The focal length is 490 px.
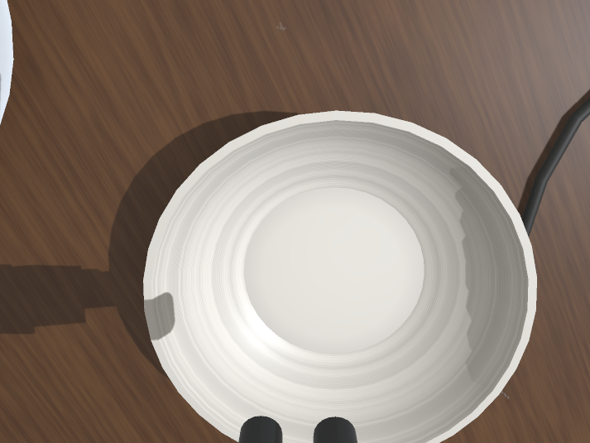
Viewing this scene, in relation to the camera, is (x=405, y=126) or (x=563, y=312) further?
(x=563, y=312)

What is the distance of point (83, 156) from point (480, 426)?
0.218 metres

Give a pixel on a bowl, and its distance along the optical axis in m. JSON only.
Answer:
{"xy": [341, 281], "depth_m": 0.209}

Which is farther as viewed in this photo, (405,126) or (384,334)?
(384,334)

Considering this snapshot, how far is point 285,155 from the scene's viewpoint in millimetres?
179

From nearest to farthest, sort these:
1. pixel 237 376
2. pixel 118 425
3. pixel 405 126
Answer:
pixel 405 126, pixel 237 376, pixel 118 425

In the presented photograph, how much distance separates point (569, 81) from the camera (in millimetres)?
185

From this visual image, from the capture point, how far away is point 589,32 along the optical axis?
0.590ft

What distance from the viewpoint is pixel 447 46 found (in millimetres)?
183

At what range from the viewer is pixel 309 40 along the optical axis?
18.5 cm

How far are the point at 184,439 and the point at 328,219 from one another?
135 mm

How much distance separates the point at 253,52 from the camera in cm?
18.7

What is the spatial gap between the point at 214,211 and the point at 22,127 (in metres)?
0.089

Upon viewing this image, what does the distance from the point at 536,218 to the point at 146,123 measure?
0.164m

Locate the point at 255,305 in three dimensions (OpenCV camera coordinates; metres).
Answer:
(-0.017, 0.037, 0.214)

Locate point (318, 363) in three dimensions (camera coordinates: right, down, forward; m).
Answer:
(0.010, 0.063, 0.219)

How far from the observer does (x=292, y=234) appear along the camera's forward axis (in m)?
0.204

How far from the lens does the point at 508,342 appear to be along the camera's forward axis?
182mm
